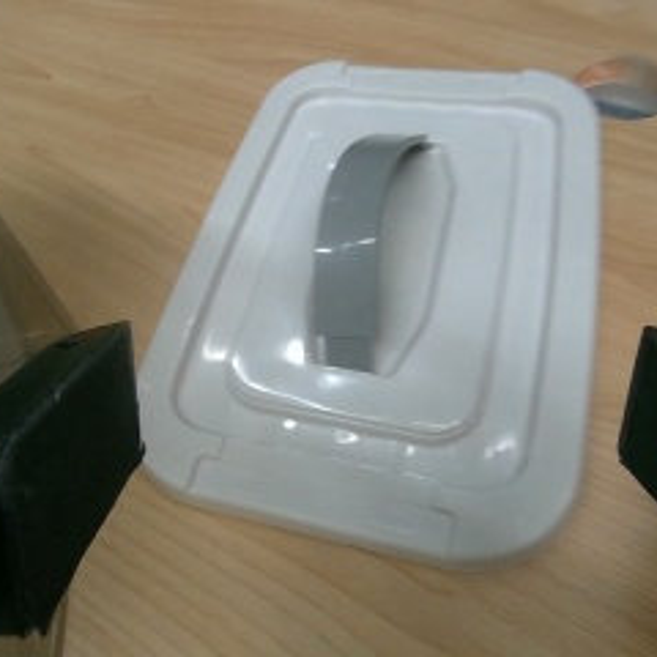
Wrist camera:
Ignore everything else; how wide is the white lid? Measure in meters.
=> 0.169m
